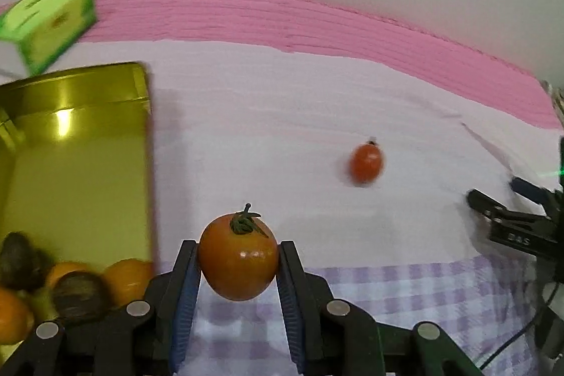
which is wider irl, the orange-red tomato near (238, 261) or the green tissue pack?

The green tissue pack.

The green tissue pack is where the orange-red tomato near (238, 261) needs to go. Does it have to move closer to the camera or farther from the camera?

Farther.

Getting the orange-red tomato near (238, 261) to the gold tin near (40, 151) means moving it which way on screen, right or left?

Left.

